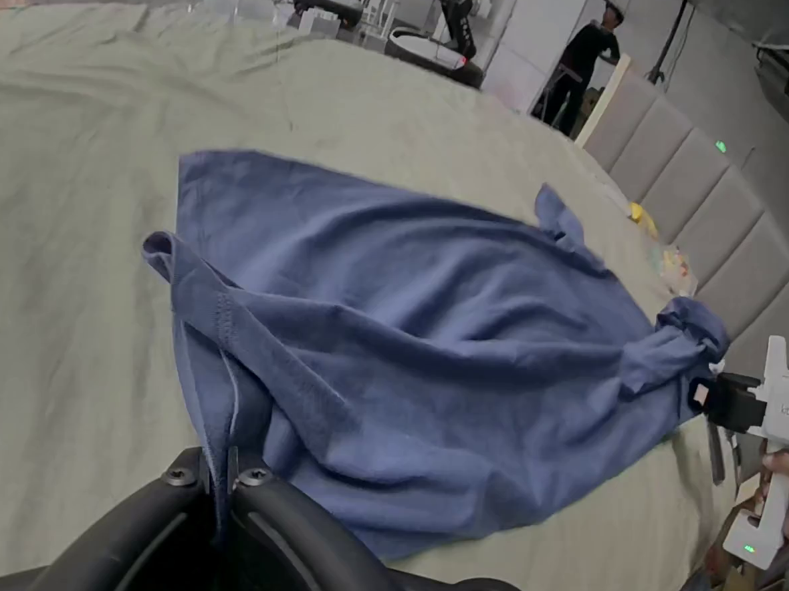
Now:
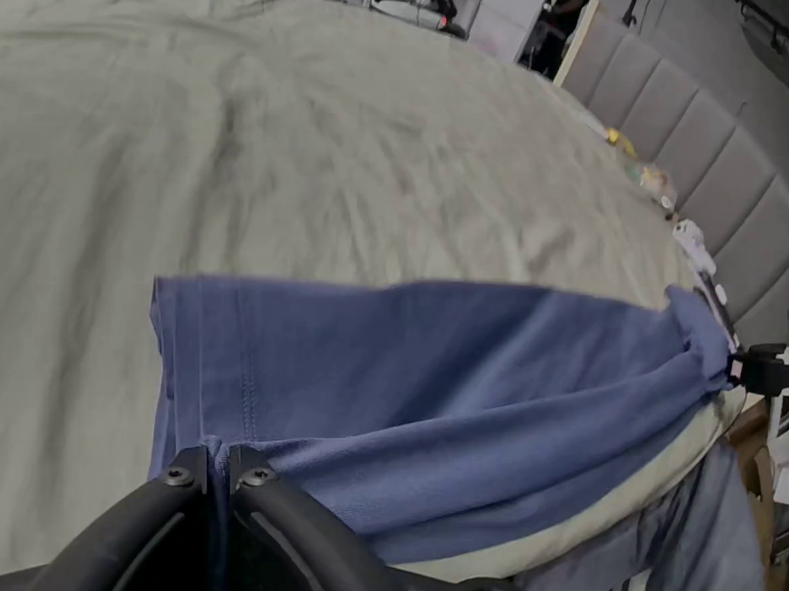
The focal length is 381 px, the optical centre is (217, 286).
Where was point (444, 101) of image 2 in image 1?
[474, 201]
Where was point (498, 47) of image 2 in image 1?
[515, 92]
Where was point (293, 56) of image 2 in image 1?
[305, 141]
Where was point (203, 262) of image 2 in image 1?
hidden
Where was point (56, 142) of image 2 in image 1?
out of view
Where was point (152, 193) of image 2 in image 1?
[104, 406]
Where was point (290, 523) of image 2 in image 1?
on the gripper
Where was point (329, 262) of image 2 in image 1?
hidden
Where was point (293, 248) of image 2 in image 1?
hidden
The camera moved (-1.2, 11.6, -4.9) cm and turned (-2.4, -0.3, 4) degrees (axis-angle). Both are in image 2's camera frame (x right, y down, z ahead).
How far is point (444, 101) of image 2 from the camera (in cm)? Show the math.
Same point in image 1: (474, 201)
Lens distortion: too large to triangulate
Depth by eye: about 42.6 cm
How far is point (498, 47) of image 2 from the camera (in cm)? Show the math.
Same point in image 1: (515, 92)
Lens distortion: too large to triangulate
Depth by eye: about 204.6 cm
